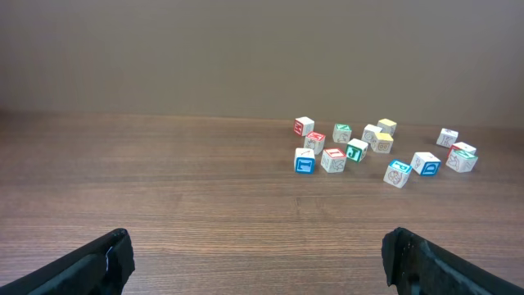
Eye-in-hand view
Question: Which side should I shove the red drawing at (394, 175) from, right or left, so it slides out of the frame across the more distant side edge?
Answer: right

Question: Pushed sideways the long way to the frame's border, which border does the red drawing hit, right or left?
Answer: left

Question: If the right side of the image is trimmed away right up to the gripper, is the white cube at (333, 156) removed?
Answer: yes

